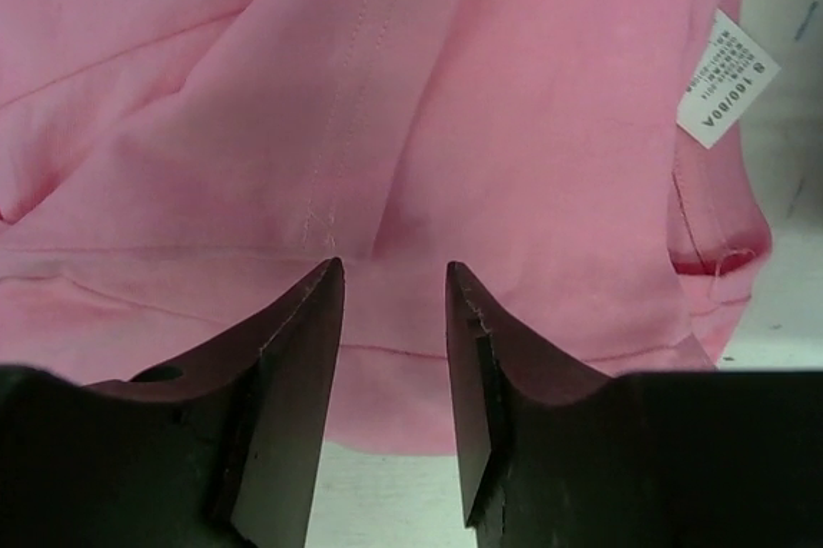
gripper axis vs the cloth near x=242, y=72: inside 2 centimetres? No
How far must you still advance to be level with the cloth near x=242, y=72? Something like 0.036 metres.
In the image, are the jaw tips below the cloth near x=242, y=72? Yes.
